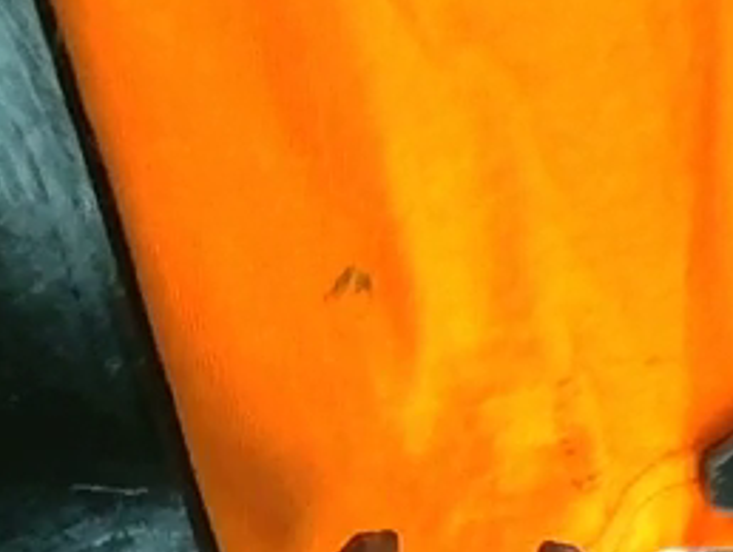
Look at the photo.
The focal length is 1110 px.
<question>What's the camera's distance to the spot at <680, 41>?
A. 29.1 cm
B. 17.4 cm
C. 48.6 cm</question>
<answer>B. 17.4 cm</answer>
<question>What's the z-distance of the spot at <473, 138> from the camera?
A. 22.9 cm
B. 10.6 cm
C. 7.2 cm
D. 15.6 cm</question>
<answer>D. 15.6 cm</answer>
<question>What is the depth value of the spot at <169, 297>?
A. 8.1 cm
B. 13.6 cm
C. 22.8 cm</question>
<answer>B. 13.6 cm</answer>
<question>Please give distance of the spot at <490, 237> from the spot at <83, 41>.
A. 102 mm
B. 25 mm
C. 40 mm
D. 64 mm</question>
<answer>D. 64 mm</answer>
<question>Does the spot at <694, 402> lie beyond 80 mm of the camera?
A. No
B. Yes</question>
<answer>B. Yes</answer>
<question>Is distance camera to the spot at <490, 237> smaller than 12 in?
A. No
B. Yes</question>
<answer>B. Yes</answer>
